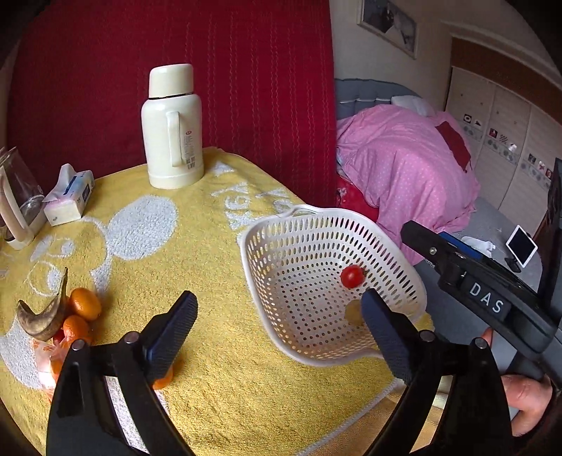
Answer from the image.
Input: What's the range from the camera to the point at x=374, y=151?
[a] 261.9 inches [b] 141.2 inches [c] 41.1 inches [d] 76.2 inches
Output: [c] 41.1 inches
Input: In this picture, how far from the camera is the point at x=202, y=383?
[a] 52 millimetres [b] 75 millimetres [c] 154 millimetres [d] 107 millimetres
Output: [c] 154 millimetres
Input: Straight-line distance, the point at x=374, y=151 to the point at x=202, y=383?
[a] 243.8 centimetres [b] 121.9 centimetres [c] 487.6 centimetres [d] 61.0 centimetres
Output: [b] 121.9 centimetres
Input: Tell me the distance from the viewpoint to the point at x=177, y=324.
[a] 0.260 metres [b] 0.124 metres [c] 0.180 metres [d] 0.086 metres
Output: [d] 0.086 metres
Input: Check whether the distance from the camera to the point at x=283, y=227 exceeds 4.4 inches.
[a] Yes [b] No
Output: [a] Yes
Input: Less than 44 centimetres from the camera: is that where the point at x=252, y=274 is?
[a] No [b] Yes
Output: [b] Yes
